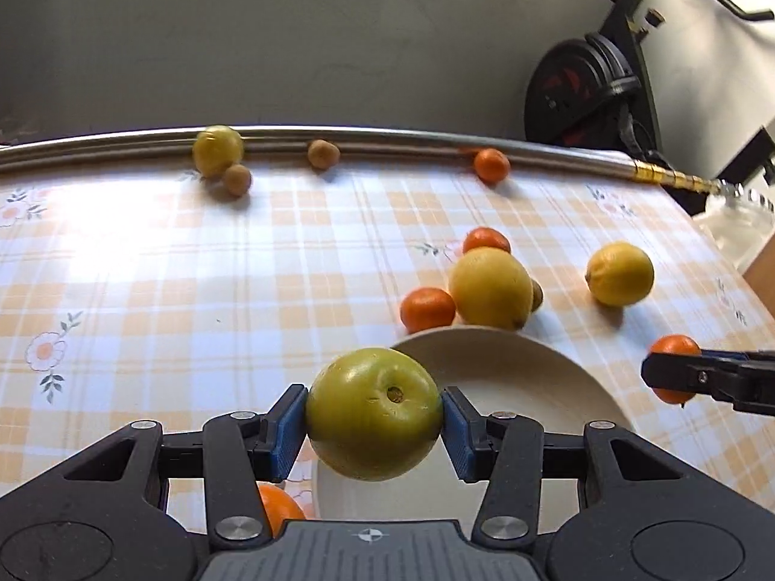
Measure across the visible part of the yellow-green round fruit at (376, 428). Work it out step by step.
Physical size ≈ 4.1 cm
Endpoints: (357, 350), (389, 478)
Size in the image = √((389 - 357)² + (478 - 350)²) = 132 px
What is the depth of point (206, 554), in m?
0.055
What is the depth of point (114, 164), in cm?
37.4
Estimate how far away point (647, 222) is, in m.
0.465
